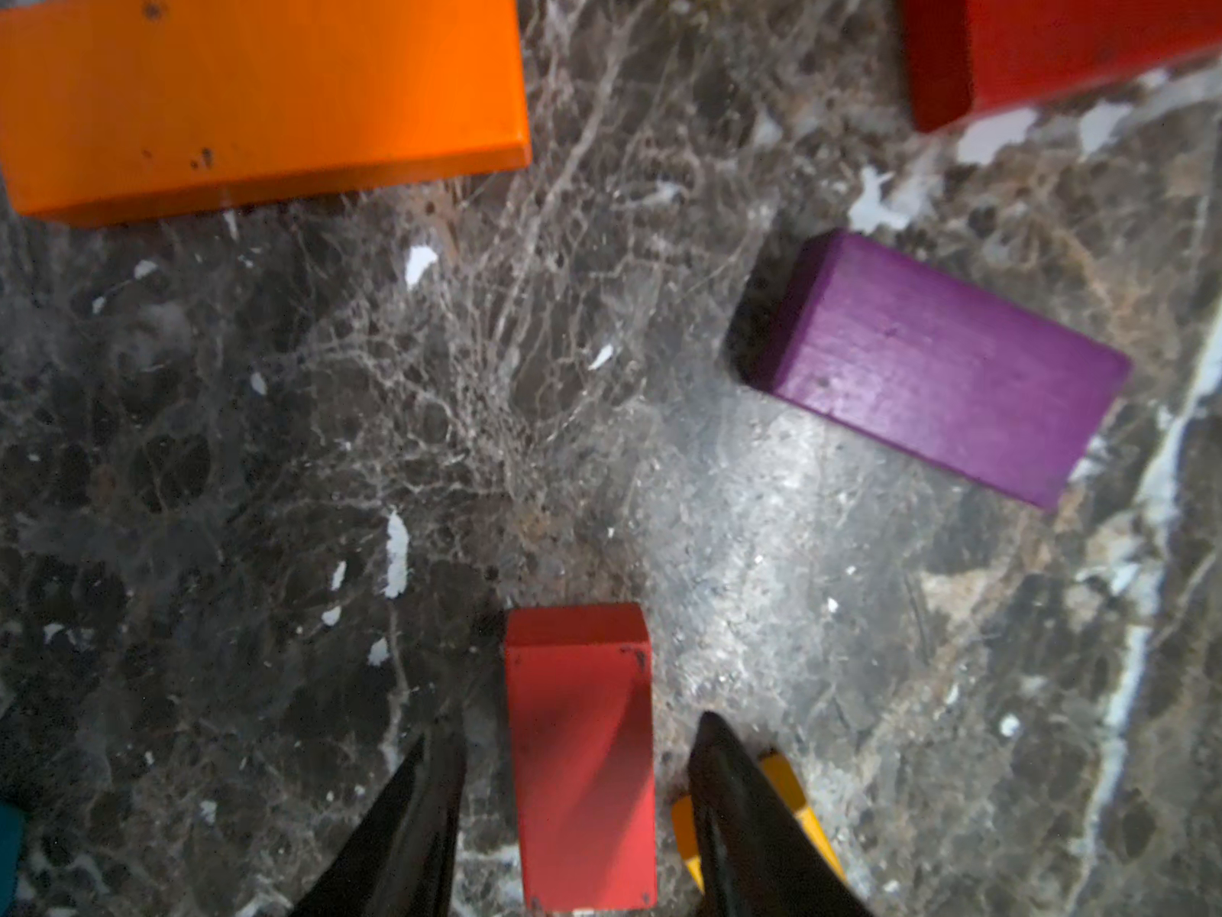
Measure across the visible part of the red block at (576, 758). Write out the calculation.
Real size ≈ 2.8 cm
Edges: (513, 761), (652, 755)
Apparent size = √((652 - 513)² + (761 - 755)²) = 139 px
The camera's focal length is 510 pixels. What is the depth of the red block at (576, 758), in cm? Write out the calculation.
Distance from the camera = focal length × real size / apparent size = 510 × 2.8 / 139 = 10.3 cm
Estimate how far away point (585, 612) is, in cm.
11.1
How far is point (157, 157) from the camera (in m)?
0.085
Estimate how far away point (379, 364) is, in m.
0.105
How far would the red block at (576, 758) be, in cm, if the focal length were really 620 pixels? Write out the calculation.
Distance from the camera = focal length × real size / apparent size = 620 × 2.8 / 139 = 12.5 cm
